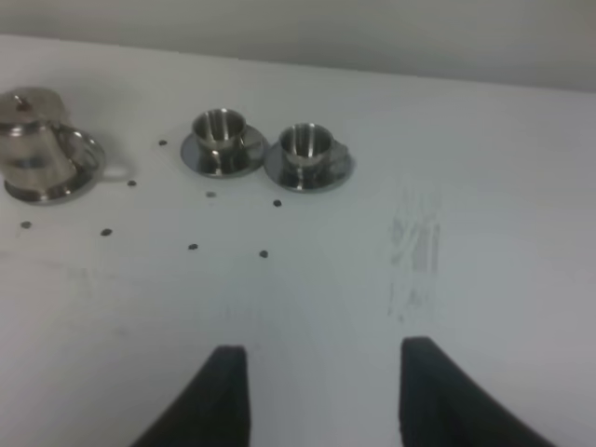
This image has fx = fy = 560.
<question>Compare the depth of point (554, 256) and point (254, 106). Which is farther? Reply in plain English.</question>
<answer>Point (254, 106), it's more distant.</answer>
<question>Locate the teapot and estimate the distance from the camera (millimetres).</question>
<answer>(33, 143), 527mm</answer>
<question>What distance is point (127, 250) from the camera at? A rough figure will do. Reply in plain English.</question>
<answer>526mm.</answer>
